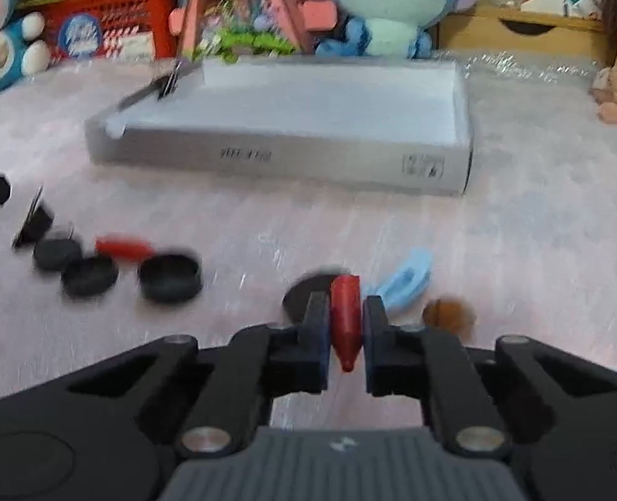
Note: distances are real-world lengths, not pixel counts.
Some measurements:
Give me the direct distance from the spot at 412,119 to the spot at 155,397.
~382 mm
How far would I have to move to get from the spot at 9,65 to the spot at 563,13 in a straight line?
~847 mm
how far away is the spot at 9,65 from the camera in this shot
~618 mm
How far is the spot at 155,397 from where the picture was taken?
~71 mm
